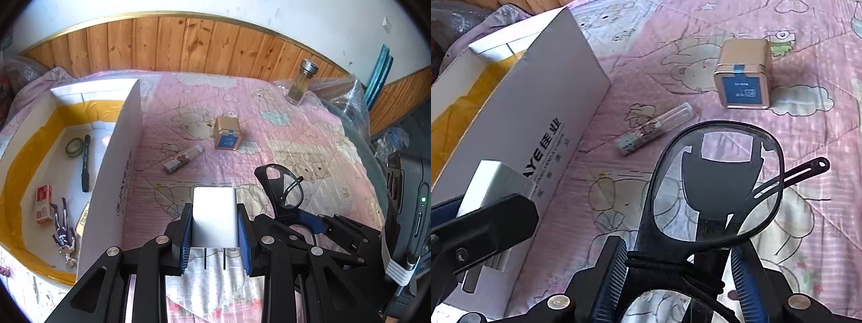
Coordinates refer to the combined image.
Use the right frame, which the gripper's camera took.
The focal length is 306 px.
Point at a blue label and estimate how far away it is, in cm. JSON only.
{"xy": [743, 75], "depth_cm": 25.2}
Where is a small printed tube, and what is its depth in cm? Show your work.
Pixel: (656, 129)
Edges: (618, 148), (692, 107)
Apparent span = √((692 - 618)² + (148 - 107)²) = 85 px
Real span ≈ 8.2 cm
Depth = focal length × real span / apparent span = 306 × 8.2 / 85 = 29.5 cm
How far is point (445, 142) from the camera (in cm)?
35.2
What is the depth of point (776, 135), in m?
0.255
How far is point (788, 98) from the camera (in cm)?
27.5
